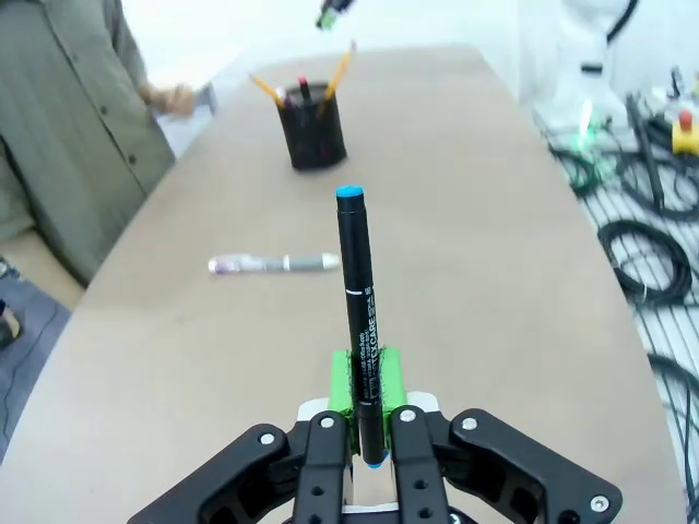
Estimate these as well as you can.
(1) Need the closer of point x=197, y=344 and the dark-and-blue pen seen at x=357, y=285 to the camera.
Solution: the dark-and-blue pen seen at x=357, y=285
(2) Compute the depth of point x=218, y=182 in camera coordinates. Report lengths in millimeters.
Solution: ~529 millimetres
(3) How far into the scene is point x=19, y=182, counting from the camera? Report lengths in millimeters.
Solution: ~469 millimetres
(4) Tell me if point x=106, y=393 is farther away than point x=478, y=121. Answer yes or no.
Solution: no
(5) How far away from the viewer does point x=640, y=209 sit? Report lengths in millimeters.
Solution: ~572 millimetres
(6) Range to point x=416, y=27? Report lengths in millimeters.
Solution: ~1613 millimetres
(7) What is the true 3D distance from point x=218, y=182 to the dark-and-blue pen seen at x=357, y=285? Report lengths in millimeters.
Solution: ~466 millimetres
(8) How far off is point x=19, y=182 from point x=640, y=209? Report lengths in millimeters.
Solution: ~1066 millimetres
